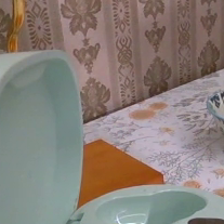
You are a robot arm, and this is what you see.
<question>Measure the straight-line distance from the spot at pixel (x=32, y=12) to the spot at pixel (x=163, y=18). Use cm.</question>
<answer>24 centimeters</answer>
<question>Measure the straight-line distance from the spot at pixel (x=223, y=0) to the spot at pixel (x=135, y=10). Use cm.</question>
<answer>23 centimeters</answer>
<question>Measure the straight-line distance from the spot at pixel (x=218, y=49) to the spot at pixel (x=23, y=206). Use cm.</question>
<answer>79 centimeters</answer>
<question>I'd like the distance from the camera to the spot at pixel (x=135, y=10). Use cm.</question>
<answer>67 centimeters</answer>
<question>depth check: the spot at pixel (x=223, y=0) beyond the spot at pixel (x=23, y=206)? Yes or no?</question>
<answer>yes</answer>
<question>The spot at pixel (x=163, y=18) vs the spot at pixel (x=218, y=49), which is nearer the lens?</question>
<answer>the spot at pixel (x=163, y=18)</answer>
